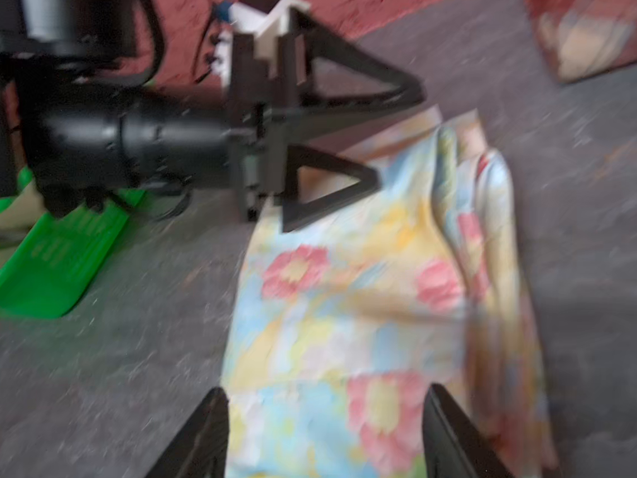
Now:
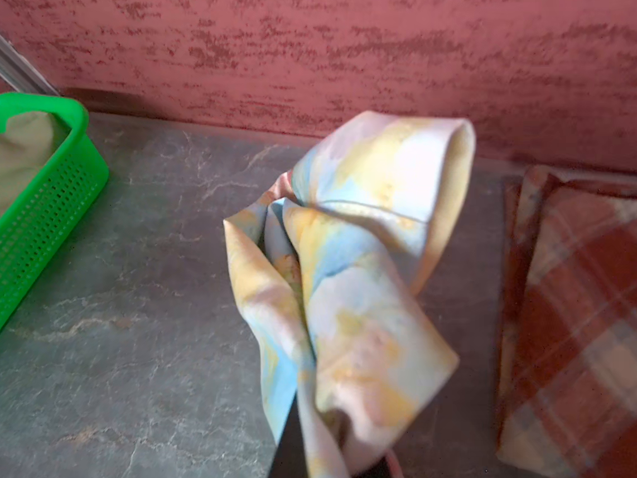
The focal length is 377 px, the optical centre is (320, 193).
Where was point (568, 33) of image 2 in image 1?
out of view
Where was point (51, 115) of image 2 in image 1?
hidden
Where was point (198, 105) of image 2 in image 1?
hidden
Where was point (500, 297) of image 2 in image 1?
[530, 24]
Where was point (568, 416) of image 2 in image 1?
[609, 1]
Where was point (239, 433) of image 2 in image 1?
hidden
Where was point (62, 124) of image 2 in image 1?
hidden
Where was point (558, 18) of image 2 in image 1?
out of view
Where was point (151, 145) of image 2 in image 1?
hidden
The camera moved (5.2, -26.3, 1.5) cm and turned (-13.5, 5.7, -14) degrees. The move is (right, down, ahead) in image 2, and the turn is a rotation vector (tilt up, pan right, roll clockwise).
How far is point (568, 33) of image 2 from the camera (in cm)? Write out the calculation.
Same point in image 1: out of view, so can't triangulate
Estimated depth ≈ 27.8 cm
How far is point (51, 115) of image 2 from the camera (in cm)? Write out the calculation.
Same point in image 1: hidden, so can't triangulate
Estimated depth ≈ 50.7 cm
